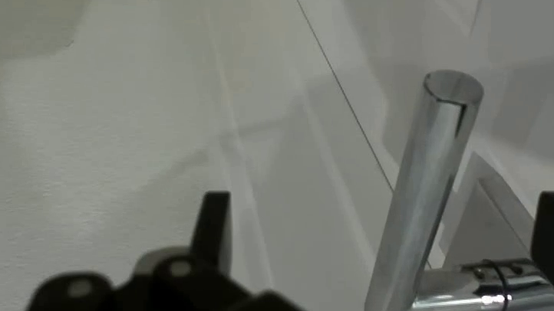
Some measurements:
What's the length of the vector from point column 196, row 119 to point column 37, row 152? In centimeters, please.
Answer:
About 16.1 centimeters apart.
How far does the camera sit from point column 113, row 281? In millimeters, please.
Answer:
Somewhere near 451 millimeters.
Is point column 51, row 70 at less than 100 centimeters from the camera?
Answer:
yep
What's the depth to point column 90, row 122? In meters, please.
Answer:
The camera is 0.582 meters from point column 90, row 122.
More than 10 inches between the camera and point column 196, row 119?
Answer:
yep
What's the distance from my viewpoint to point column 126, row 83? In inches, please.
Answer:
Approximately 25.0 inches.
